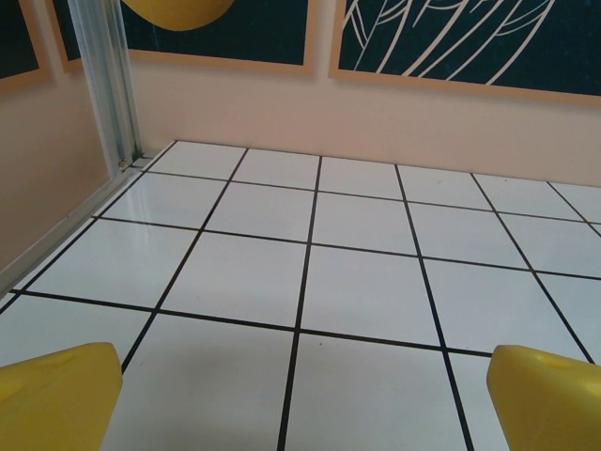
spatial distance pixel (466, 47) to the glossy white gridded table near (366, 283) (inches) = 12.0
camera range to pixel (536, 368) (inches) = 3.0
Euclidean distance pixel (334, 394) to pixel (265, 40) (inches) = 15.3
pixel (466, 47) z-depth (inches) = 16.3
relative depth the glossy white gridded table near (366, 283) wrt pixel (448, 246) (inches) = -2.0
